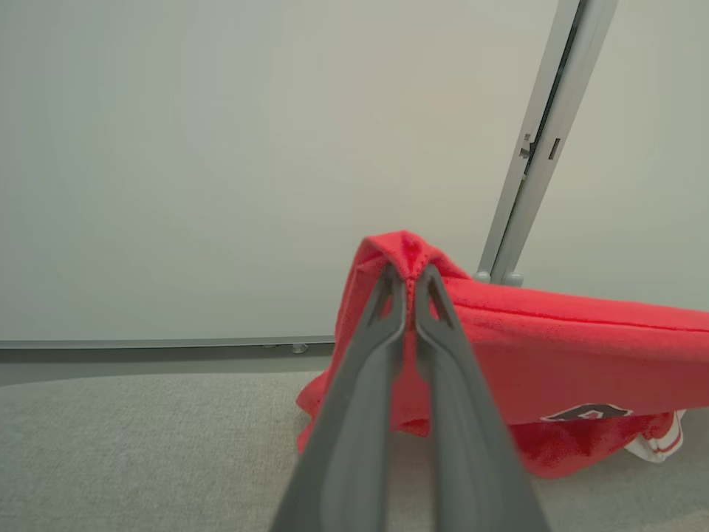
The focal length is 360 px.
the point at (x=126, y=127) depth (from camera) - 50 cm.
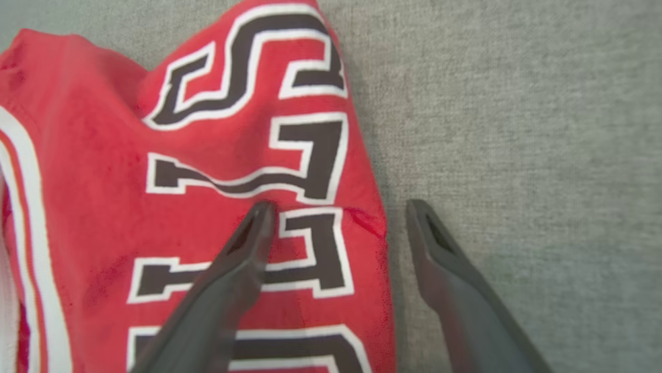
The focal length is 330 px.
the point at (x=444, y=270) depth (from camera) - 8 cm.
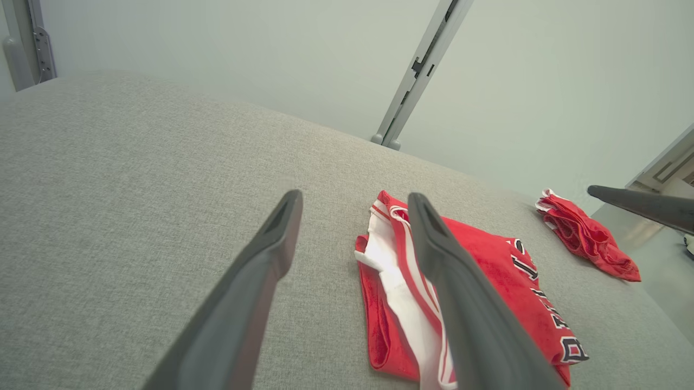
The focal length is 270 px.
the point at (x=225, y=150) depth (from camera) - 32 cm.
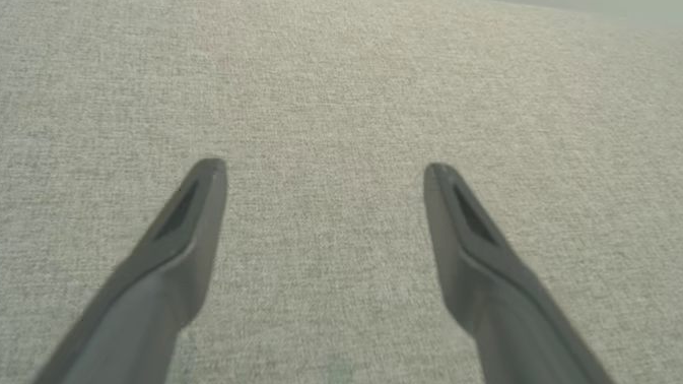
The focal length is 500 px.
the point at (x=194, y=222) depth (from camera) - 8 cm.
